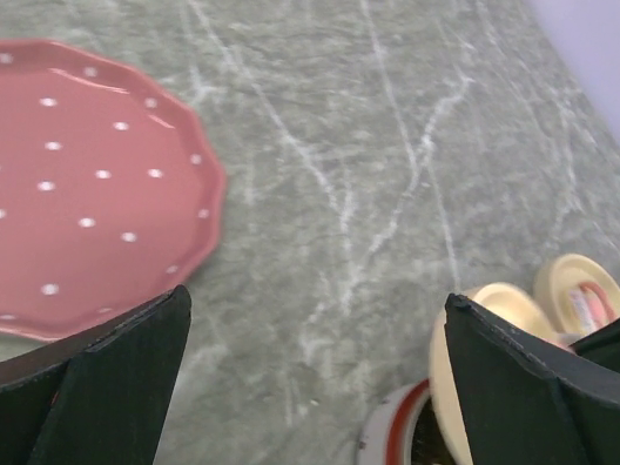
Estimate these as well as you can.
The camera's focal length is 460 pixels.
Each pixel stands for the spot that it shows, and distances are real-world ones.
d(the point at (71, 452), the point at (7, 27)):
343 millimetres.
the point at (480, 242) z-depth:
426 millimetres.
the point at (29, 101) camera range:
299 millimetres.
sensor-to-point at (99, 58) distance:
318 millimetres.
the point at (71, 452) depth value:
85 millimetres.
camera depth of the point at (210, 184):
315 millimetres.
depth of the point at (7, 27):
327 millimetres.
the point at (378, 415) distance from lens:
287 millimetres.
